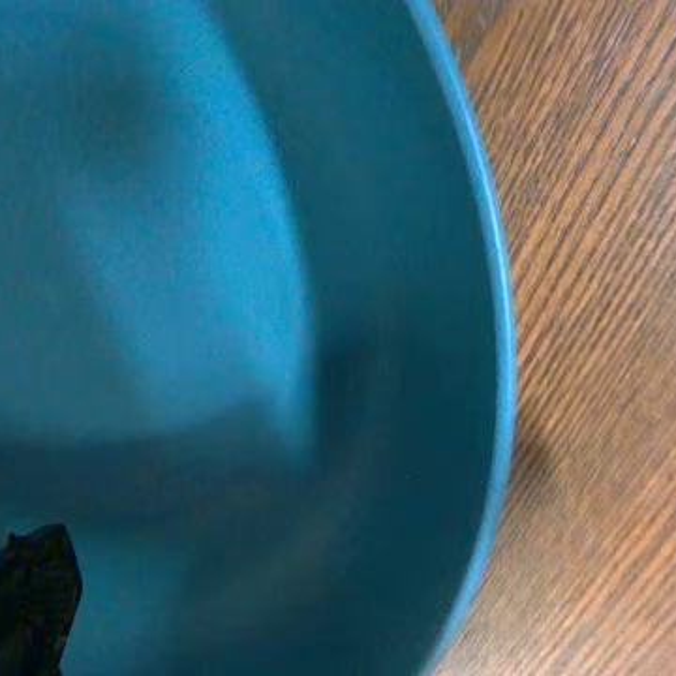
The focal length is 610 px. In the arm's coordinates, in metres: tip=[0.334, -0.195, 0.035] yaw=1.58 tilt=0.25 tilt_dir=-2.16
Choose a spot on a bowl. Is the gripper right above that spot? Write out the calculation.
Bowl: pixel (143, 322)
Where the gripper would land: (404, 457)
Gap right in the picture ≈ -0.061 m
Gap up in the picture ≈ 0.025 m
Picture right, in the arm's axes = (cos(yaw), sin(yaw)) = (cos(1.58), sin(1.58)) = (-0.009, 1.000)
Picture up, in the arm's axes = (-sin(yaw), cos(yaw)) = (-1.000, -0.009)
Move = gap right × picture right + gap up × picture up = -0.061 × (-0.009, 1.000) + 0.025 × (-1.000, -0.009) = (-0.024, -0.061) m
Target = tip + move = (0.334, -0.195) + (-0.024, -0.061) = (0.310, -0.256) m
Distance to move = √((-0.024)² + (-0.061)²) = 0.066 m
Lined up (within 0.02 m)? 0.066 ≥ 0.02, so no
